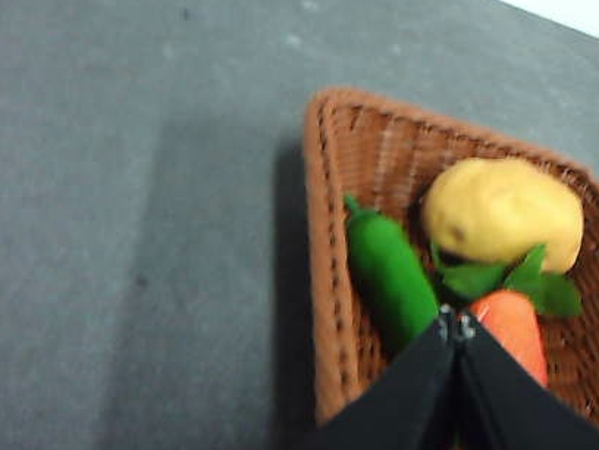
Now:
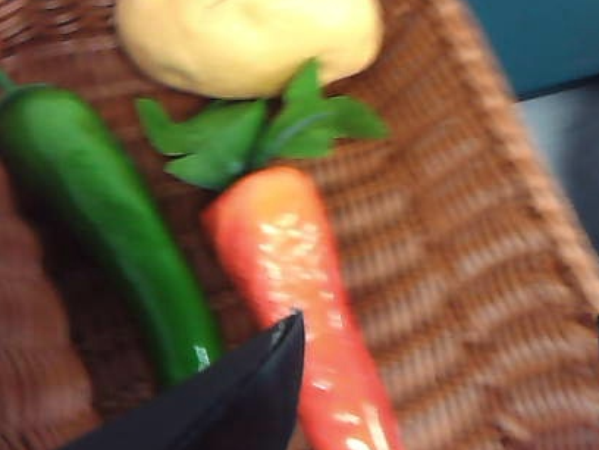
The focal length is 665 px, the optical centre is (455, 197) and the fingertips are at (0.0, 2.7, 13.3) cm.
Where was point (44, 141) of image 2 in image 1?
[376, 244]
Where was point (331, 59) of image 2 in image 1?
[551, 251]
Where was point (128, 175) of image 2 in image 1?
[423, 273]
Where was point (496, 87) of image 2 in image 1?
out of view
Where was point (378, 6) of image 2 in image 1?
[583, 233]
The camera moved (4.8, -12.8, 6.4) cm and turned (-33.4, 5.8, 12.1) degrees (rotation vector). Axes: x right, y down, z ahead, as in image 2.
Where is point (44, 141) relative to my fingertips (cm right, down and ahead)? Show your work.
In image 1: (376, 244)
Lens distortion: small
Without the rotation = (376, 244) rotated by (33.4, -5.8, -12.1) degrees = (257, -149)
Parallax in y = -149 - 141 = -290 px
Pixels from centre = -149 - 197 = -346 px
Depth = (focal length × move down - pixels from centre × move ahead) / parallax = (665 × (-12.8) - (-346) × 6.4) / (-290) = (-8512 - (-2214.4)) / (-290) = -6297.6 / (-290) = 21.7 cm
Right of the camera = (x - centre x) × depth / focal length = (44 - 455) × 21.7 / 665 = -13.4 cm
Down from the camera = (y - centre y) × depth / focal length = (141 - 197) × 21.7 / 665 = -1.8 cm
Offset = (right, down, depth) - fingertips = (-13.4, -1.8, 21.7) - (0.0, 2.7, 13.3) = (-13.4, -4.5, 8.4) cm
Between the fingers? no
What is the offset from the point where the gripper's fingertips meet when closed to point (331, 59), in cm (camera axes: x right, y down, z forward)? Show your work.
In image 1: (551, 251)
Lens distortion: small
Without the rotation = (551, 251) rotated by (33.4, -5.8, -12.1) degrees = (455, -182)
Parallax in y = -182 - 59 = -241 px
Pixels from centre = -182 - 197 = -379 px
Depth = (focal length × move down - pixels from centre × move ahead) / parallax = (665 × (-12.8) - (-379) × 6.4) / (-241) = (-8512 - (-2425.6)) / (-241) = -6086.4 / (-241) = 25.3 cm
Right of the camera = (x - centre x) × depth / focal length = (331 - 455) × 25.3 / 665 = -4.7 cm
Down from the camera = (y - centre y) × depth / focal length = (59 - 197) × 25.3 / 665 = -5.3 cm
Offset = (right, down, depth) - fingertips = (-4.7, -5.3, 25.3) - (0.0, 2.7, 13.3) = (-4.7, -8.0, 12.0) cm
Between the fingers? no
